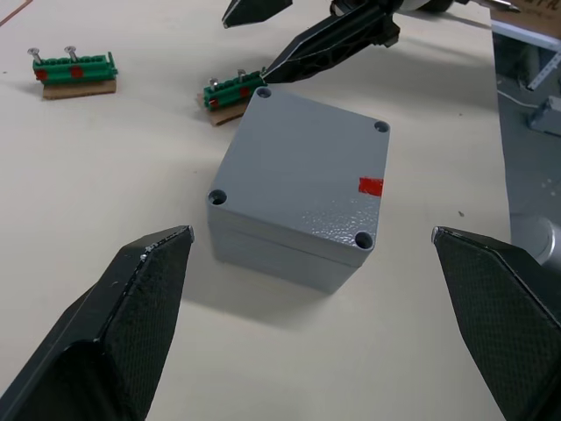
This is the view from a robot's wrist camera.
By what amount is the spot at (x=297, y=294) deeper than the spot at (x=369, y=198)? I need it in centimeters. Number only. 3.4
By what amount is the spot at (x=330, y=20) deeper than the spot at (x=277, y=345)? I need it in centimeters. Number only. 2.9
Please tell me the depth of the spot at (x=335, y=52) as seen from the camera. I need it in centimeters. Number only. 20.5
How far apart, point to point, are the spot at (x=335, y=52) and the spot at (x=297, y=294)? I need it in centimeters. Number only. 14.3
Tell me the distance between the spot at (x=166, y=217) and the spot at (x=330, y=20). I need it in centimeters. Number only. 15.0
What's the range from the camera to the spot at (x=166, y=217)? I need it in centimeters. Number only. 20.1
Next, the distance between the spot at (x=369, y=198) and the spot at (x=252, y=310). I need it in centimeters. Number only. 8.3
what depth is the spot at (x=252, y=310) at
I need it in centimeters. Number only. 17.9
